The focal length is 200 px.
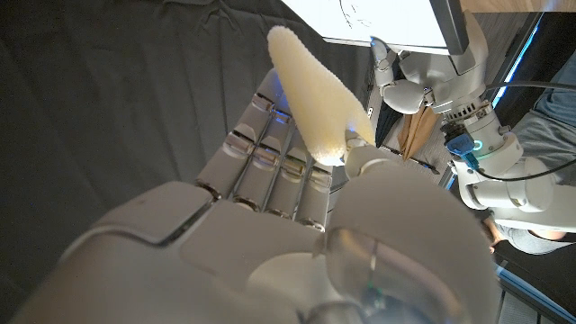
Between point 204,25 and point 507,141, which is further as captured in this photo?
point 204,25

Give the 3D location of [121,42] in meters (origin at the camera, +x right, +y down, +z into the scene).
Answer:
(-0.377, -0.259, 0.444)

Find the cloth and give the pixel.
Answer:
[310,90]

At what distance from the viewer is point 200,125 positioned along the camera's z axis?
0.623m

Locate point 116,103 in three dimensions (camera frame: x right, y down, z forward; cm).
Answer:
(-42.5, -14.6, 48.5)

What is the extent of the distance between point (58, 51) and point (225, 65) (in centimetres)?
33.7

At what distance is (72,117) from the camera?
0.450 m

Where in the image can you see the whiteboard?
(378,22)

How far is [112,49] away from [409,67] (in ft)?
1.959

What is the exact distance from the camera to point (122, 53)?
452 mm

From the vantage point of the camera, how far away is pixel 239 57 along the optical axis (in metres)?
0.604

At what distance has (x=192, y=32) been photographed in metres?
0.510

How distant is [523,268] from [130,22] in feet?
9.566

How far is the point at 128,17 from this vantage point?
17.06 inches

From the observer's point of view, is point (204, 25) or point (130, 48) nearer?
point (130, 48)

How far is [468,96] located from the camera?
27.8 cm

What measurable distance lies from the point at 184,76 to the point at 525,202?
28.81 inches

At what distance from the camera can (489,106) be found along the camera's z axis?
0.921ft

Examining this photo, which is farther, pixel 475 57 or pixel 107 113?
pixel 107 113
